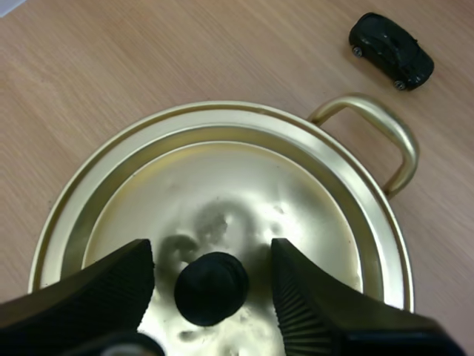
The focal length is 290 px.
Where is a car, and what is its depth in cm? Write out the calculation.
Pixel: (378, 40)
Edge pixels: (356, 23), (426, 79)
Apparent size = √((426 − 356)² + (79 − 23)²) = 90 px
Physical size ≈ 6.6 cm
Depth = focal length × physical size ÷ apparent size = 290 × 6.6 ÷ 90 = 21.3 cm
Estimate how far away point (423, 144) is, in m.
0.22
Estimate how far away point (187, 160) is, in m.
0.15
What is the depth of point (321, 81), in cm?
23.0
